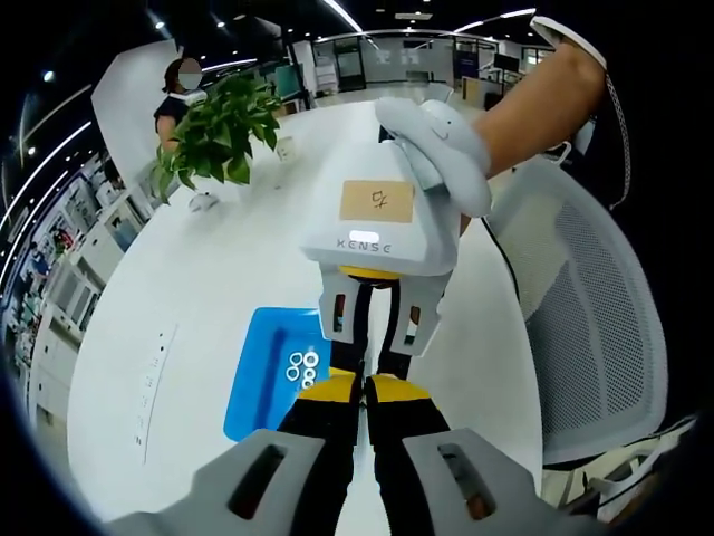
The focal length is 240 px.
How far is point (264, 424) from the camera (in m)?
0.220
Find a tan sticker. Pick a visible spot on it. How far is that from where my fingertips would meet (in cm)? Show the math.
Where the fingertips would meet: pixel (368, 379), depth ≈ 11.6 cm
Tan sticker: pixel (368, 200), depth ≈ 7.9 cm
Ahead = object depth − fingertip depth = 7.9 − 11.6 = -3.7 cm
Right of the fingertips ≈ -0.1 cm
Down from the fingertips ≈ -8.2 cm
Distance = √(ahead² + right² + down²) = √((-3.7)² + (-0.1)² + (-8.2)²) = 9.0 cm
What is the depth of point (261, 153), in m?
0.844
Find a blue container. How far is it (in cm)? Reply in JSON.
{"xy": [286, 351], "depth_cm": 28.6}
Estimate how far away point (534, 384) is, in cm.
20.6
